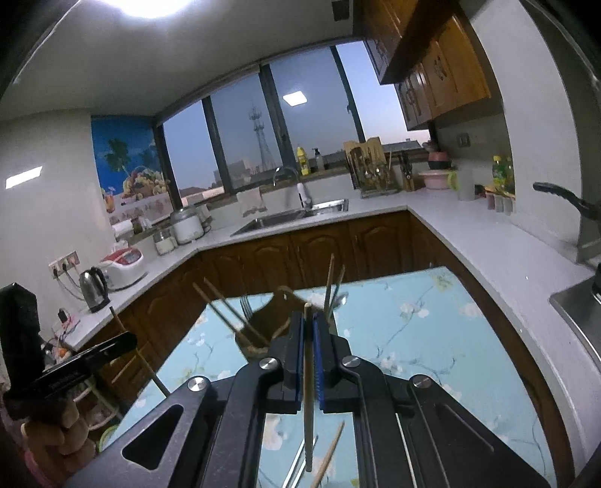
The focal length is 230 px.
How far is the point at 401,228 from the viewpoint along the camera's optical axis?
1.255 m

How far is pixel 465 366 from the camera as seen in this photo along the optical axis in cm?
29.3

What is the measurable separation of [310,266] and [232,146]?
142.4cm

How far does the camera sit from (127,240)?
1.453 meters

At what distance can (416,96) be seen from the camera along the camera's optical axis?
1.086m

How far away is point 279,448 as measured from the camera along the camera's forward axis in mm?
260

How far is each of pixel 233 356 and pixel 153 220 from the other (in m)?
2.019

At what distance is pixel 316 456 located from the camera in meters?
0.238

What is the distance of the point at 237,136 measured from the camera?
191.4 cm

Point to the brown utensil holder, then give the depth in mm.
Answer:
(268, 319), 378 mm

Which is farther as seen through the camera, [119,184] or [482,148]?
[119,184]

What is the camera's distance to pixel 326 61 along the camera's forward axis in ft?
4.945

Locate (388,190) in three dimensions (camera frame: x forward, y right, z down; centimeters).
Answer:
(155.1, 60.0, -49.0)

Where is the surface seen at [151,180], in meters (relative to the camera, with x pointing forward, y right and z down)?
(1.897, -1.575, -0.791)

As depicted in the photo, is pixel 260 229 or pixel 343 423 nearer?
pixel 343 423

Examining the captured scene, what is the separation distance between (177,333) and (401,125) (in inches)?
90.22

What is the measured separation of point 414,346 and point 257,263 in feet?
4.117

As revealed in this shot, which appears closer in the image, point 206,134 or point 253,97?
point 253,97
